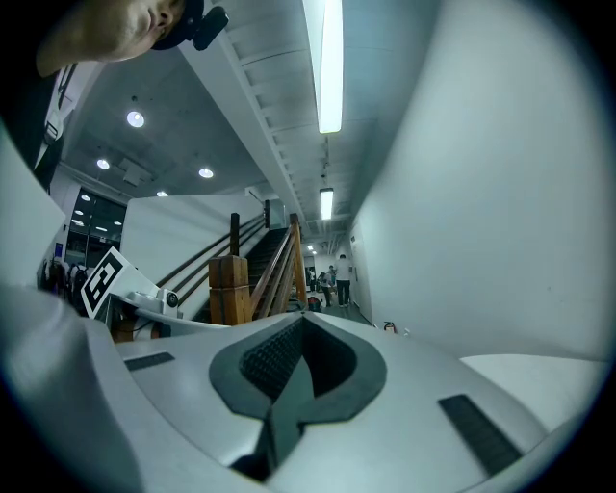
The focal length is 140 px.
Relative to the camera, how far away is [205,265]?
85.38 inches

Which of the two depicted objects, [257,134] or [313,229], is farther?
[313,229]

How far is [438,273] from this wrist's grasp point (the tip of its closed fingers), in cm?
115.8

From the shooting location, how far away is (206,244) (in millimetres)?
2288

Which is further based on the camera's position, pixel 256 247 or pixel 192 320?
pixel 256 247

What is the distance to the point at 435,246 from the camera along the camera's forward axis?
815 millimetres

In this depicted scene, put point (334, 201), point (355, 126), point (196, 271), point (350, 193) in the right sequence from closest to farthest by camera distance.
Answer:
point (355, 126)
point (196, 271)
point (350, 193)
point (334, 201)

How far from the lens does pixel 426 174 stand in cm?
77.3

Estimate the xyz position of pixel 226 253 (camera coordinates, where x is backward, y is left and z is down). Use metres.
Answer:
(-2.890, 1.745, 0.230)

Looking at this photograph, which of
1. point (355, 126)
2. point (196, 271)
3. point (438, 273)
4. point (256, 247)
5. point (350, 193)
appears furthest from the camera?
point (256, 247)

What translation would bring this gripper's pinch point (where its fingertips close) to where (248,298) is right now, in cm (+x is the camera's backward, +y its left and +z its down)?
(-64.3, 32.2, 25.3)

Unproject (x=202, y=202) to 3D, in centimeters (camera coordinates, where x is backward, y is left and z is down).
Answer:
(-229.3, 193.9, -74.3)

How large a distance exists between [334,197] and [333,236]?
206.0cm

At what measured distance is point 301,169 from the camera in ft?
6.654

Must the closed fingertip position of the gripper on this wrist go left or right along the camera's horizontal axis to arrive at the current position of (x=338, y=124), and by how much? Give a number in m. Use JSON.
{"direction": "right", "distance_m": 0.247}

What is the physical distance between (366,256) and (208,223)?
3.037 m

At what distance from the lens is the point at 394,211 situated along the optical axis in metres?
1.371

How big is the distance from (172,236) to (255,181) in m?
4.325

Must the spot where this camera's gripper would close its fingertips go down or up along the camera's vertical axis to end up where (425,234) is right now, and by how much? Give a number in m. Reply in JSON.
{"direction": "up", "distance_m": 0.117}

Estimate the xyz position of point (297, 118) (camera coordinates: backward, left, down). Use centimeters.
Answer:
(-120.1, 10.1, -124.7)

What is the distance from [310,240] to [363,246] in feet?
8.233

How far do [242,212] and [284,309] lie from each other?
3078mm

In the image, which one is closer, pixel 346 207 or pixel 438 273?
pixel 438 273

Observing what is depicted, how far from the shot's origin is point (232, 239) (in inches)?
121.70

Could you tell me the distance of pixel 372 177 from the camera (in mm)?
1734

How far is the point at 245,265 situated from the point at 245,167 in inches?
186.29

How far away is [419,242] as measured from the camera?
3.323ft
